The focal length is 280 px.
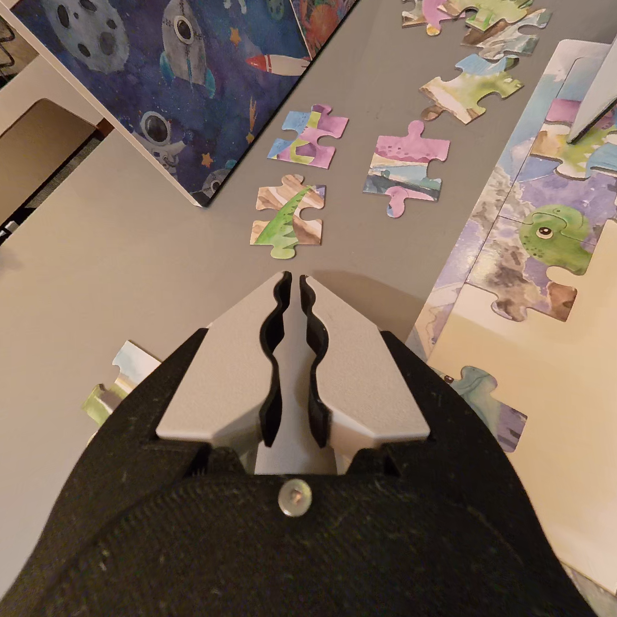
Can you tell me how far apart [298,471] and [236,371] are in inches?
3.44

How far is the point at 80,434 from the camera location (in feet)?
0.526

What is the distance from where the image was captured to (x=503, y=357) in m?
0.141

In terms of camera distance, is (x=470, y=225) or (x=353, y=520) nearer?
(x=353, y=520)

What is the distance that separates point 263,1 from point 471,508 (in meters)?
0.271

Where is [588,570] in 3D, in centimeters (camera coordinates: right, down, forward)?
(10.8, 10.2, 11.3)

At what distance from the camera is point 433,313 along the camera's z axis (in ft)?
0.499

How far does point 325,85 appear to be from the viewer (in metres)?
0.215

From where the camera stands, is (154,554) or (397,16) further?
(397,16)

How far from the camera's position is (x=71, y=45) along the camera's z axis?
119mm

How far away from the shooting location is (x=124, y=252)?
0.196 m

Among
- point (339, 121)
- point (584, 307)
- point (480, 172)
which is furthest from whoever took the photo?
point (339, 121)

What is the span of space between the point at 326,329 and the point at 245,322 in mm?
29

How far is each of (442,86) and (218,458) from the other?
0.257 m

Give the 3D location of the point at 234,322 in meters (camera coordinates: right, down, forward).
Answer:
(-0.027, 0.005, 0.099)

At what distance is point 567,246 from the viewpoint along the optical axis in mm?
152

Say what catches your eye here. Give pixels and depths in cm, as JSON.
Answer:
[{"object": "space-themed puzzle board", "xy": [165, 63], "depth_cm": 14.8}]

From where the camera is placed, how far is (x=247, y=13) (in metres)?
0.172
